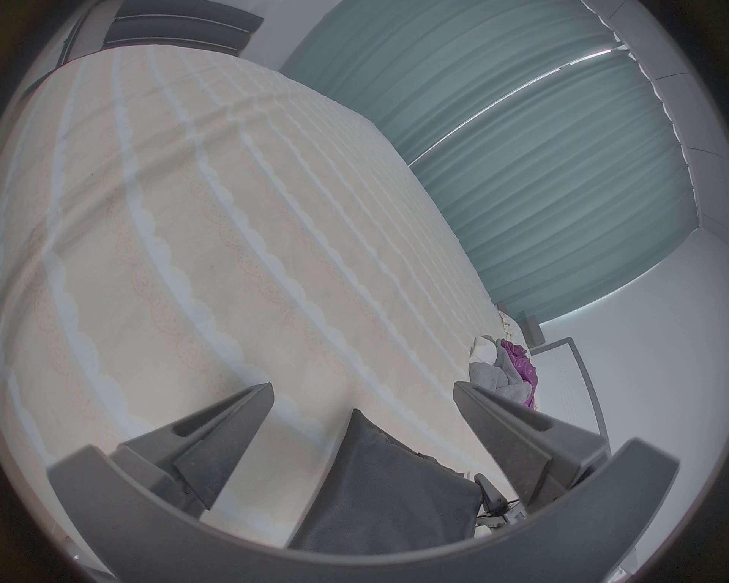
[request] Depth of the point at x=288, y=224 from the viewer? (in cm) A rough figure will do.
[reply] 20 centimetres
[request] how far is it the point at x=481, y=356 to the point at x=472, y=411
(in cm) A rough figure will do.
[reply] 45 centimetres
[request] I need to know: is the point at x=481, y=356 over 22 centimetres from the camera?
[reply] yes
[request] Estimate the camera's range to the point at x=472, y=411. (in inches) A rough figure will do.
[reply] 3 inches
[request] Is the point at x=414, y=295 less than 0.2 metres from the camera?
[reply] no
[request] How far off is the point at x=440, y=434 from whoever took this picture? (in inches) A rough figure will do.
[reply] 9 inches
